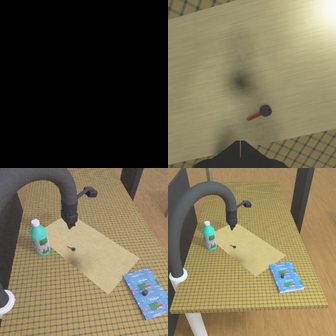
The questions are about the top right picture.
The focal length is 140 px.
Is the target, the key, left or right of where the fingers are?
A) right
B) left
A
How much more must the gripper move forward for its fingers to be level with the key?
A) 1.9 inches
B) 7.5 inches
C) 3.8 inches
C
